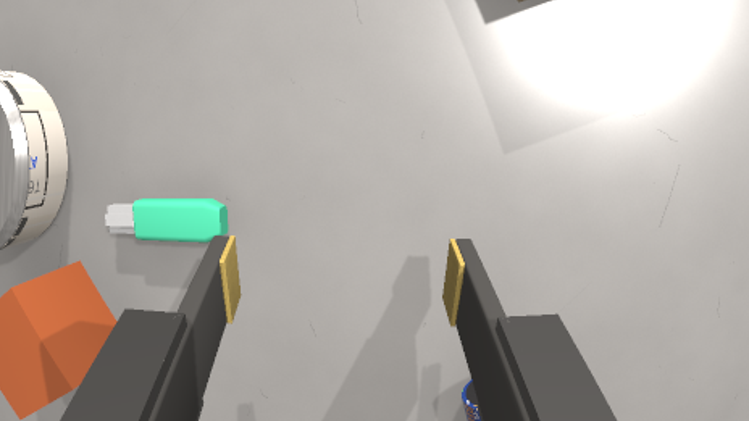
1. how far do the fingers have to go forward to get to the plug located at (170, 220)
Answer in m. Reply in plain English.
For the fingertips to be even with the plug located at (170, 220), the arm must advance 0.031 m.
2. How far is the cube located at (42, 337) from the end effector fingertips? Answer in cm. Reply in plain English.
From the fingertips, the distance to the cube located at (42, 337) comes to 12.4 cm.
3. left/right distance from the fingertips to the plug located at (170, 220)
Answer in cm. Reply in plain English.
The sideways correction needed to align the end effector with the plug located at (170, 220) is 6.8 cm to the left.
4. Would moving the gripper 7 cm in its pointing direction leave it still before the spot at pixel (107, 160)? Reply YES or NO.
NO.
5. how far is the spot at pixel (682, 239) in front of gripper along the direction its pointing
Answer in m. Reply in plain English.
The axial distance from the jaws to the spot at pixel (682, 239) is 0.009 m.
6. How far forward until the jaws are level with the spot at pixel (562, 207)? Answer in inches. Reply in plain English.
In the pointing direction, the distance still to close between the jaws and the spot at pixel (562, 207) is 0.8 in.
